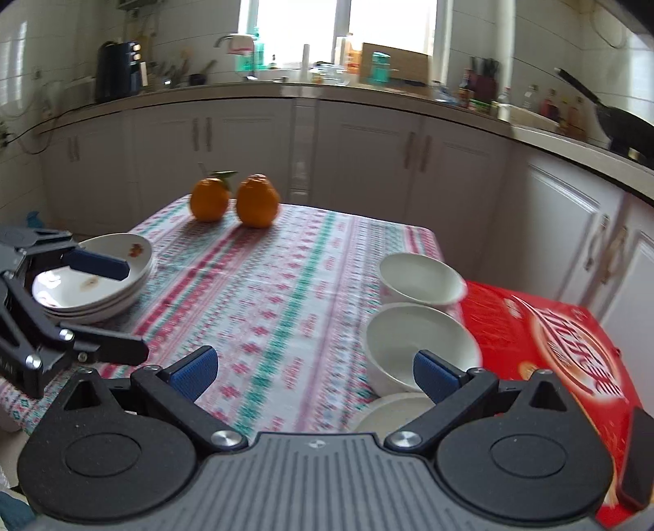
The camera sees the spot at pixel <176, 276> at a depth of 15.2 inches.
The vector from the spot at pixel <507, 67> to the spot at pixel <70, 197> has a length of 94.4 inches.
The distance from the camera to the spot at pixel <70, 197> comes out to 51.0 inches.
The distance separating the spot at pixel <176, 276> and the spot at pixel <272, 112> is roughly 34.2 inches.
